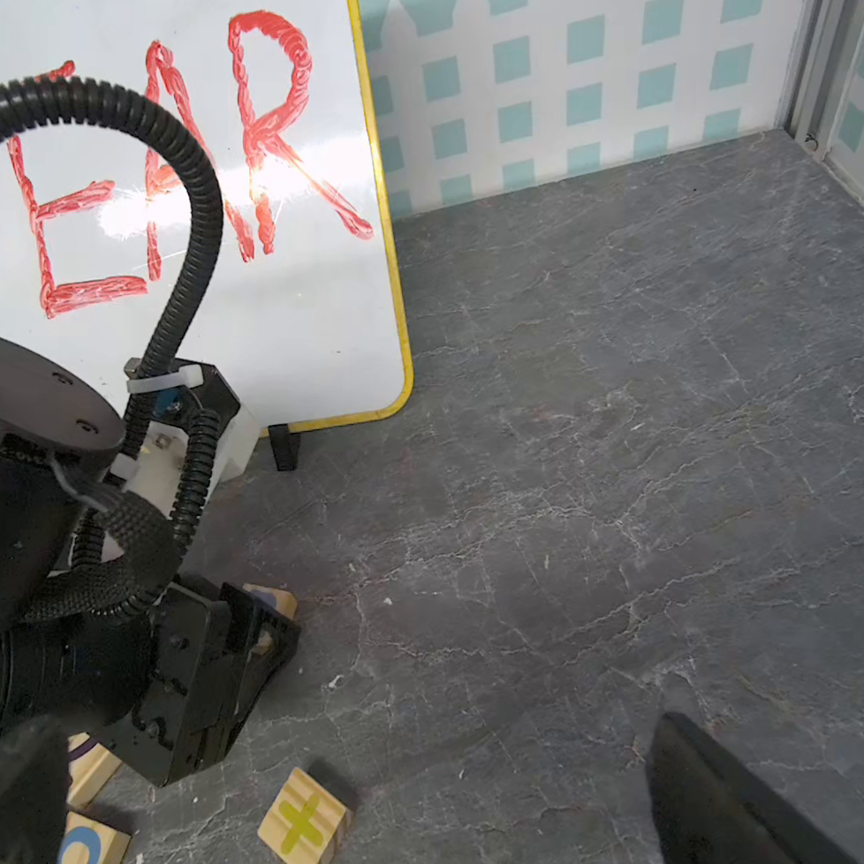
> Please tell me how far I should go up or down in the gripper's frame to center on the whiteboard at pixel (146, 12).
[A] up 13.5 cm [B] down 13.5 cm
A
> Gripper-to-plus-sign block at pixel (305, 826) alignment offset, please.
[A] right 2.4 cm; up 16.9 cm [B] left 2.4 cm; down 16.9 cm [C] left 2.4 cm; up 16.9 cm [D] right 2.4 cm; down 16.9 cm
B
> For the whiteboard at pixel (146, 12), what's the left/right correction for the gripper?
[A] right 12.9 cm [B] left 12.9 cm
B
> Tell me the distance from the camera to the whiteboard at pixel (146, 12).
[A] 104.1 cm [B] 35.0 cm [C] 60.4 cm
B
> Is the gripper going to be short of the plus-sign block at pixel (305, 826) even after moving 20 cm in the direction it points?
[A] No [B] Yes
A
